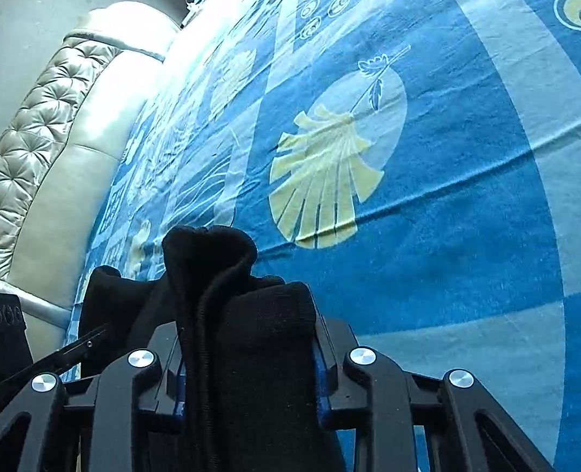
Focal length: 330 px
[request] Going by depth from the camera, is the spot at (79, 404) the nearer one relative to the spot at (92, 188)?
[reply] yep
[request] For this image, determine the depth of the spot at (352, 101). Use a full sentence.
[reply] The distance from the camera to the spot at (352, 101) is 212 mm.
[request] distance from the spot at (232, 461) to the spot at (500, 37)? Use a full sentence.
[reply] A straight line from the spot at (232, 461) to the spot at (500, 37) would be 219 mm long.
